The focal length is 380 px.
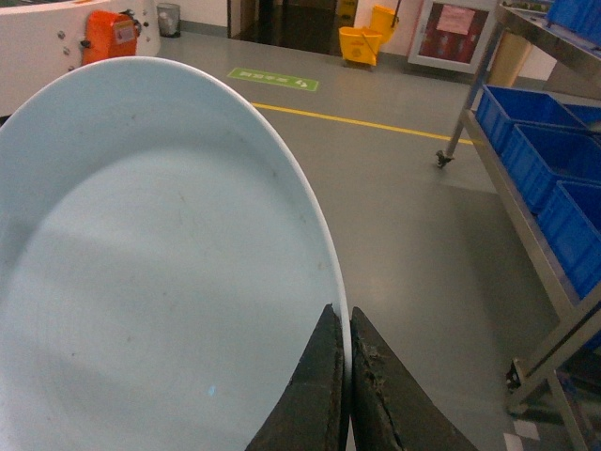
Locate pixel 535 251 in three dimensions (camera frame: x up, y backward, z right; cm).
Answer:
(-6.1, -122.4, 75.0)

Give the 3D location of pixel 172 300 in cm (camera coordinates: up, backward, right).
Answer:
(-2.3, -13.0, -4.6)

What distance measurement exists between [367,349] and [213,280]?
0.207 feet

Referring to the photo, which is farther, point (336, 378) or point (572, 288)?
point (572, 288)

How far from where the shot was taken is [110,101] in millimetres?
132

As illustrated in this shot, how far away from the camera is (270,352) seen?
112 mm

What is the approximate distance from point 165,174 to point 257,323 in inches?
2.51

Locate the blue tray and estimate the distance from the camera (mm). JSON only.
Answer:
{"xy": [537, 162], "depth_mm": 1370}

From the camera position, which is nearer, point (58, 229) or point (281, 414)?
point (281, 414)

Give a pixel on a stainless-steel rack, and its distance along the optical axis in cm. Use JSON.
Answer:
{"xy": [520, 215], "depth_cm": 134.8}

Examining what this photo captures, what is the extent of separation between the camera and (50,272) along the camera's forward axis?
0.147m

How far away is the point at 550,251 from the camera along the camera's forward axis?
119.9 cm

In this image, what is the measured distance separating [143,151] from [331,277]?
3.53 inches

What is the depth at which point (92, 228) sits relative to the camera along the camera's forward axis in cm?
14.5

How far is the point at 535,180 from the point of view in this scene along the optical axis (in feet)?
4.488

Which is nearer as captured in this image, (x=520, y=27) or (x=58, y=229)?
(x=58, y=229)

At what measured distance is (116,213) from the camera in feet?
0.467

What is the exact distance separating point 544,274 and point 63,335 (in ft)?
4.289

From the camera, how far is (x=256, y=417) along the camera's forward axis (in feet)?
0.365
